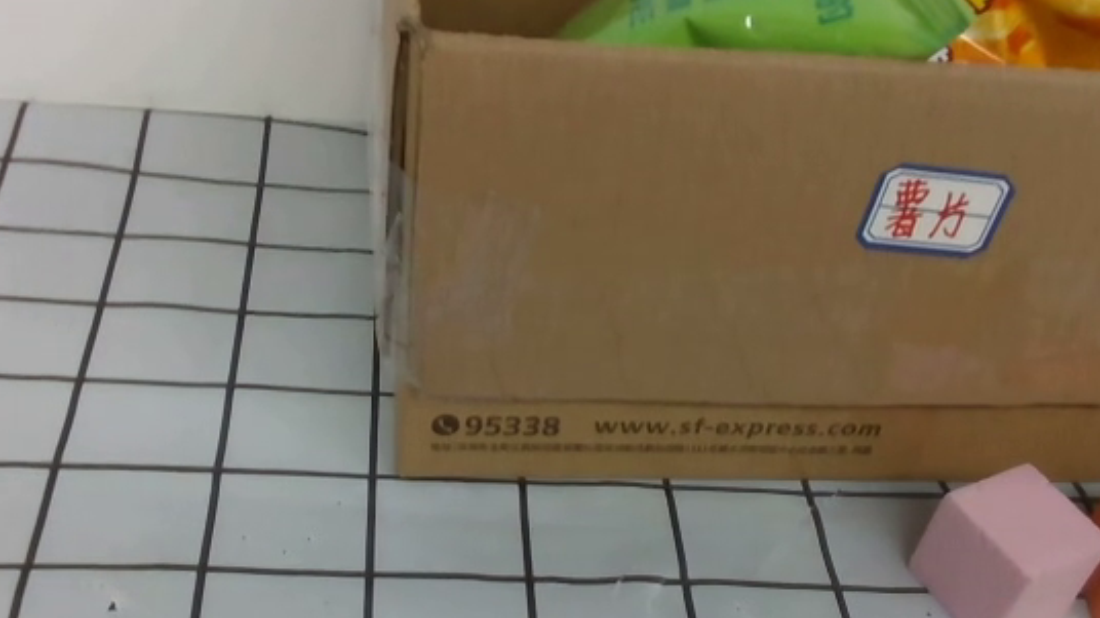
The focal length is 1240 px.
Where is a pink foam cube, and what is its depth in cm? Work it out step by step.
Position in the image: (1010, 553)
Edges: (948, 496), (1064, 612)
Apparent size = √((1064 - 948)² + (612 - 496)²) = 164 px
True size ≈ 5.2 cm
Depth = focal length × true size / apparent size = 1240 × 5.2 / 164 = 39.3 cm
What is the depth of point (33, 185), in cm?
49.7
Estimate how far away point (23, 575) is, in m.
0.36
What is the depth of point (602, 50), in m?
0.30
